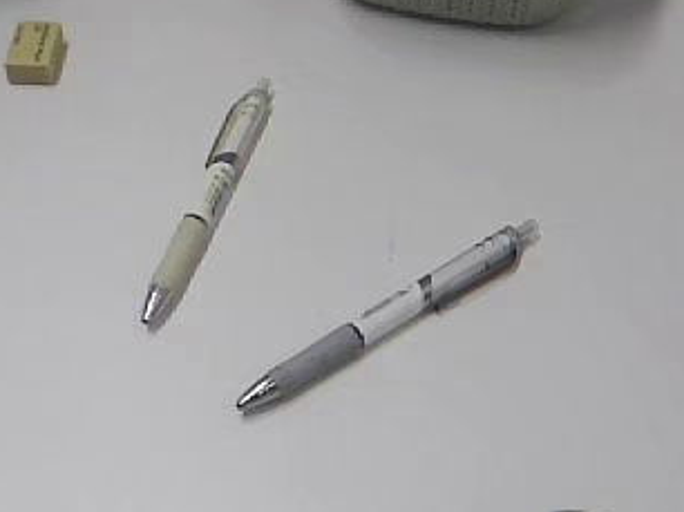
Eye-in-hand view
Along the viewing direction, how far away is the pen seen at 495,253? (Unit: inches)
16.7 inches
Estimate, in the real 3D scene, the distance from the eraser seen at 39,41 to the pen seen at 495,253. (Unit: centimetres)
23.6 centimetres
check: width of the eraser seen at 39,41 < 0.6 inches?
no
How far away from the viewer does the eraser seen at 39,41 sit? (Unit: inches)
19.9 inches
